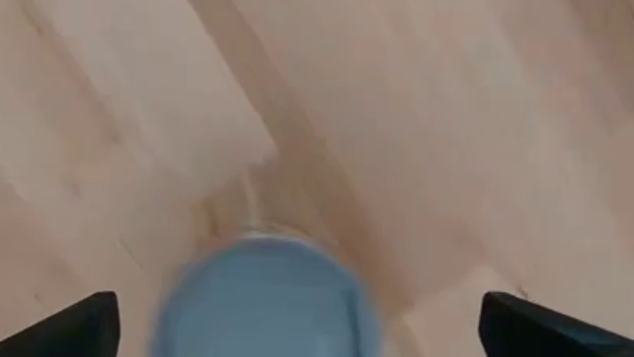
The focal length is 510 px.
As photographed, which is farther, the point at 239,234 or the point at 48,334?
the point at 239,234

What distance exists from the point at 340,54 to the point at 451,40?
1.62 inches

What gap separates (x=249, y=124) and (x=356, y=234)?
0.058 m

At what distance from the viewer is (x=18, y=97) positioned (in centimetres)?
17.9

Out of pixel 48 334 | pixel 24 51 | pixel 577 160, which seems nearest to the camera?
pixel 48 334

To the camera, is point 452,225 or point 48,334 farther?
point 452,225

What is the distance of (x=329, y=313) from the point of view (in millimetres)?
141

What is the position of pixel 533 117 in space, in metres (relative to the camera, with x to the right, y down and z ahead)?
(0.080, -0.022, 0.204)

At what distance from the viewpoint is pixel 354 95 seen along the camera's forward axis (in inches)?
7.68

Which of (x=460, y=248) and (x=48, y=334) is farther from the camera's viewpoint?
(x=460, y=248)

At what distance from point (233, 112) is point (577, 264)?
145 mm

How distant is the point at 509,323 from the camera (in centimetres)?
10.0

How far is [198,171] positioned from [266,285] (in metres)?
0.065

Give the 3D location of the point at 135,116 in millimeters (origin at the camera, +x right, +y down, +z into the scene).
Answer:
(-67, -23, 185)

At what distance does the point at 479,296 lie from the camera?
203mm

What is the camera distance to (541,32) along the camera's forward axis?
20.3 centimetres

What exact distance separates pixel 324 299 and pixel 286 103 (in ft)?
0.263

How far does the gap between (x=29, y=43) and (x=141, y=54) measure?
0.134 ft

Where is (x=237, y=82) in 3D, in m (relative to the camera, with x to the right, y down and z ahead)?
(-0.029, -0.035, 0.189)

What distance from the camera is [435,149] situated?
0.199 meters

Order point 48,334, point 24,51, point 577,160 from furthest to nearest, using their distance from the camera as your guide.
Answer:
point 577,160 → point 24,51 → point 48,334

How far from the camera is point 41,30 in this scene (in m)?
0.180

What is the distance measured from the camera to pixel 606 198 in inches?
8.19
